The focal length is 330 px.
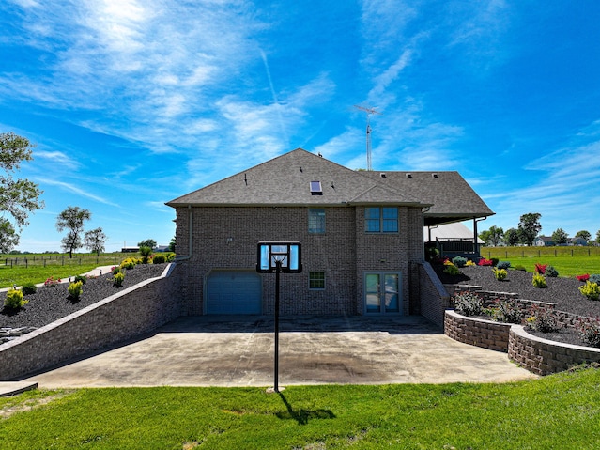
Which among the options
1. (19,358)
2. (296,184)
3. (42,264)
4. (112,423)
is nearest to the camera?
(112,423)

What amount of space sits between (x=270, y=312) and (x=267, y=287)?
117cm

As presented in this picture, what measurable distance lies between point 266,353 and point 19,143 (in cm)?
2354

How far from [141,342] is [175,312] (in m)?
4.02

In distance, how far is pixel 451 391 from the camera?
6.91m

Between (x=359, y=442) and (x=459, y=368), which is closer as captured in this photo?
(x=359, y=442)

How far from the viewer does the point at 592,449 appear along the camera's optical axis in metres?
4.30

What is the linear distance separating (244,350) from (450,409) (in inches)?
241

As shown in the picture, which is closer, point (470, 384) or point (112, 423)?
point (112, 423)

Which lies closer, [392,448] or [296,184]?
[392,448]

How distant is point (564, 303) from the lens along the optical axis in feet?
38.2

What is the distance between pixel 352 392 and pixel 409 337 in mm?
5637

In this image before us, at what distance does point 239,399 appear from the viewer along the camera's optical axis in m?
6.56

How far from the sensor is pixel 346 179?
706 inches

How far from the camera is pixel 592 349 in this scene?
7338mm

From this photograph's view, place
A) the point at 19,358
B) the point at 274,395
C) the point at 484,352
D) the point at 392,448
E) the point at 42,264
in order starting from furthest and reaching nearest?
the point at 42,264 > the point at 484,352 > the point at 19,358 > the point at 274,395 > the point at 392,448

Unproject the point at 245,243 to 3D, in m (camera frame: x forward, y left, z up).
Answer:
(16.29, 2.65, -0.91)

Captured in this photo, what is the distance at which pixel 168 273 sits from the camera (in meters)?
15.1

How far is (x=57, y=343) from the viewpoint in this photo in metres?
9.23

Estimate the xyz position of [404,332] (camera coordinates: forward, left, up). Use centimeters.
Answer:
(1259, -393, -403)

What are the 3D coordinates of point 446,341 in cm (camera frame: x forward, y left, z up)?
(1128, -495, -393)

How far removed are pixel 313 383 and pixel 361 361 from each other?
2148 mm

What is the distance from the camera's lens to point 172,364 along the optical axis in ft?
29.7
